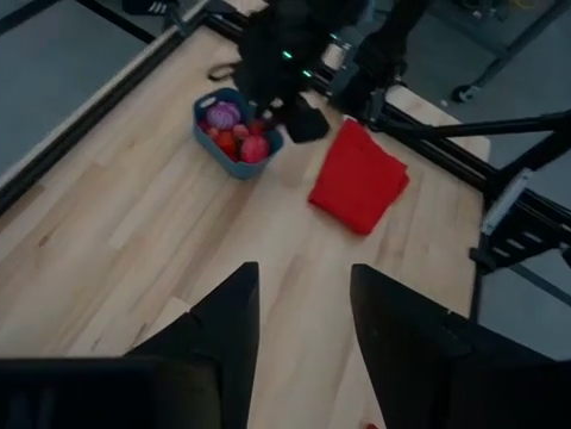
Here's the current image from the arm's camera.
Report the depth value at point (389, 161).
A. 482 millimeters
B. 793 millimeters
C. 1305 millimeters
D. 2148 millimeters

B

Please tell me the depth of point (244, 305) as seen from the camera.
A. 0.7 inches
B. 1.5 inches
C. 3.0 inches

C

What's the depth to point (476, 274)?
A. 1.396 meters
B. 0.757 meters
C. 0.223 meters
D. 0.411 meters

B

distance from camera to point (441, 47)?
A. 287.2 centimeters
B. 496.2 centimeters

A

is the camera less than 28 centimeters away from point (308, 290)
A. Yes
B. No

B

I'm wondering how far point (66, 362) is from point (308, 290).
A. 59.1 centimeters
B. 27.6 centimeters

A

